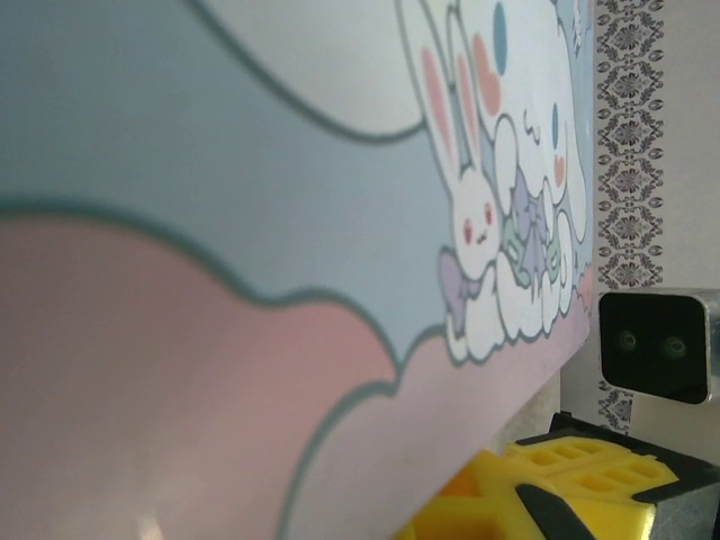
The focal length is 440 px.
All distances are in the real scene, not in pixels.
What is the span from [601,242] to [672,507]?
528 mm

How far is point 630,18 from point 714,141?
0.607ft

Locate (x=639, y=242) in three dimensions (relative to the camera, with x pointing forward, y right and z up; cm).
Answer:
(55.7, 36.5, 4.0)

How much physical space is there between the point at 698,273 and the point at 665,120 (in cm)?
19.0

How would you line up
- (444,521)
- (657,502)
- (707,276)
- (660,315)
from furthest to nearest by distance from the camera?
(707,276)
(660,315)
(657,502)
(444,521)

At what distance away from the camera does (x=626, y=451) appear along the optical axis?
155 mm

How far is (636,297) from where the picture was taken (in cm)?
17.9

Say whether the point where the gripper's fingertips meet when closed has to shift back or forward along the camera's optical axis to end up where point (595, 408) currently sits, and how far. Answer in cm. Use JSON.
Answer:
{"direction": "forward", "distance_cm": 49.9}

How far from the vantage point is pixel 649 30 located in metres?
0.539

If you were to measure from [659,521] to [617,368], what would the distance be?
0.075 m

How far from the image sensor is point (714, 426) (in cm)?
15.7

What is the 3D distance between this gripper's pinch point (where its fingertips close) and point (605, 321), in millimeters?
144

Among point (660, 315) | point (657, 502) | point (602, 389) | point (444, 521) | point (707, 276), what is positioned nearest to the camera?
point (444, 521)

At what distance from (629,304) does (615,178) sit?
467 millimetres

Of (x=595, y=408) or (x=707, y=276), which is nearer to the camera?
(x=707, y=276)

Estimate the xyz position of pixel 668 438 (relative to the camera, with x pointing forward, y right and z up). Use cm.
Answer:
(16.5, 11.9, -6.2)

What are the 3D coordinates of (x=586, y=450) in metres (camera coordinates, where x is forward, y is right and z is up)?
(0.161, 0.086, -0.065)

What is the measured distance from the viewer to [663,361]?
17.0 cm

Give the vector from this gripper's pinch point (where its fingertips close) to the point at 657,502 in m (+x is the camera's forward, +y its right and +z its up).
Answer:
(0.026, 0.083, -0.028)

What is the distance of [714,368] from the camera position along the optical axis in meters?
0.157

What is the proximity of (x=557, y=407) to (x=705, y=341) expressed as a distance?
0.396m

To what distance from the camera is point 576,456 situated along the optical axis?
15.3 centimetres

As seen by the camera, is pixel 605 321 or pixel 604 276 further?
pixel 604 276

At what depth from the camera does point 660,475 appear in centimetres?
13.7

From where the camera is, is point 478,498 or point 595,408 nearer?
point 478,498

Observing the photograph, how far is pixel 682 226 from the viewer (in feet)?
1.745

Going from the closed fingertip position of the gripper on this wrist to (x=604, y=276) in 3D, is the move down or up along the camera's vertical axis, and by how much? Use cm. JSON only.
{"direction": "up", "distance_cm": 3.1}
